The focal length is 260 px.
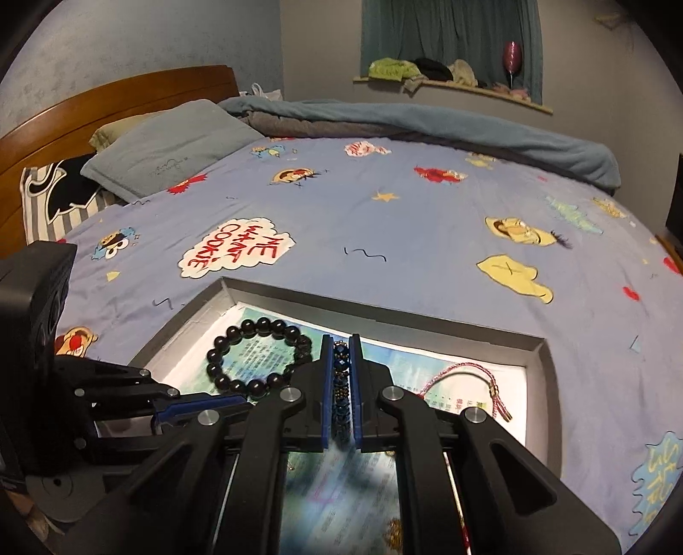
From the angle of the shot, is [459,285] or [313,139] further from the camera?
[313,139]

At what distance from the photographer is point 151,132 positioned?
2.174 feet

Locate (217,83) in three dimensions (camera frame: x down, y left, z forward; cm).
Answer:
(-122.5, 75.1, 117.0)

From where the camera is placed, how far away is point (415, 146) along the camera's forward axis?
810 mm

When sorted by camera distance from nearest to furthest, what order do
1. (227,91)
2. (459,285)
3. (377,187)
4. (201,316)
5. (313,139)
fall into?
(201,316) → (459,285) → (377,187) → (313,139) → (227,91)

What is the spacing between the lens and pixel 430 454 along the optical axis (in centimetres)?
5.4

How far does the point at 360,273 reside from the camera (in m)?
0.280

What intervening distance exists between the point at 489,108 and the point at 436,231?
1.965 metres

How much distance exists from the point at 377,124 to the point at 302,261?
831 millimetres

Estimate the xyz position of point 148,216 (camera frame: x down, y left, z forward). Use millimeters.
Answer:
(-139, 415, 453)

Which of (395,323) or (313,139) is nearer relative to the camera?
(395,323)

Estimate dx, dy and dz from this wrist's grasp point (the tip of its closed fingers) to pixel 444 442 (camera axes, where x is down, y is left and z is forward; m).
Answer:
(0.013, -0.031, -0.066)

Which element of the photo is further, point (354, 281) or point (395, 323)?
point (354, 281)

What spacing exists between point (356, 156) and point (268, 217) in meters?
0.406

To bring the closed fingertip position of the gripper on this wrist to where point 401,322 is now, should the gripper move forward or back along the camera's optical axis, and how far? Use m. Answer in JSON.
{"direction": "forward", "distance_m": 0.061}

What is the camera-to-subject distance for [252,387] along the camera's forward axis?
0.560ft

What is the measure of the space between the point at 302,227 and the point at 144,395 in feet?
1.006

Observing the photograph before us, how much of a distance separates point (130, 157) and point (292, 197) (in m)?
0.639

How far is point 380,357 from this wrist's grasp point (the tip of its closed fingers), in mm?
74

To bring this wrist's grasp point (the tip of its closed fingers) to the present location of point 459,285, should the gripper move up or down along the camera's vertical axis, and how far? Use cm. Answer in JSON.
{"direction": "up", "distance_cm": 3.1}

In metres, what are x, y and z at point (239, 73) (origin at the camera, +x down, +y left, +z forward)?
(-1.480, 0.710, 1.350)

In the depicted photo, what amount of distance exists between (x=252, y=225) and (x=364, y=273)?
211 mm

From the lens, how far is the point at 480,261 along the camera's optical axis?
28.2cm

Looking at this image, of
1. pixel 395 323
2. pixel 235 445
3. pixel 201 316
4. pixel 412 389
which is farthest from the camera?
pixel 201 316

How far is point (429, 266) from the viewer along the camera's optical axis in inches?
11.07

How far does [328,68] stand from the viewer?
5.509 feet

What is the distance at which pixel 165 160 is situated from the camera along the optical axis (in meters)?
0.633
